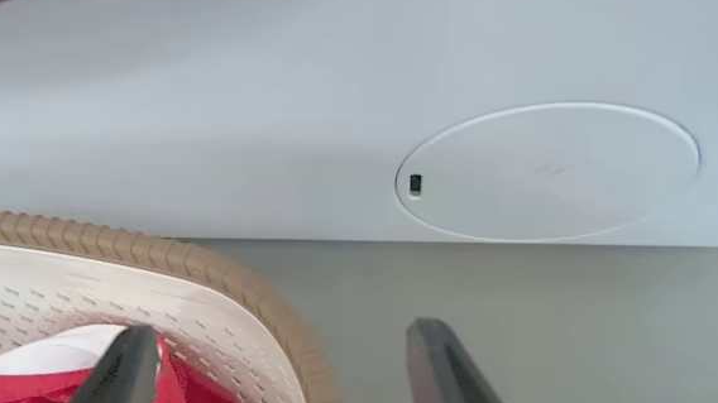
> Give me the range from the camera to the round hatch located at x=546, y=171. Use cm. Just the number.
22.4
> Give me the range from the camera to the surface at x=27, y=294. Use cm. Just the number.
20.7
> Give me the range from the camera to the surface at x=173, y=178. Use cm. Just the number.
24.3
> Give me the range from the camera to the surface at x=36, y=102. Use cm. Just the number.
19.8
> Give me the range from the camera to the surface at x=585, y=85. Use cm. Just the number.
17.9
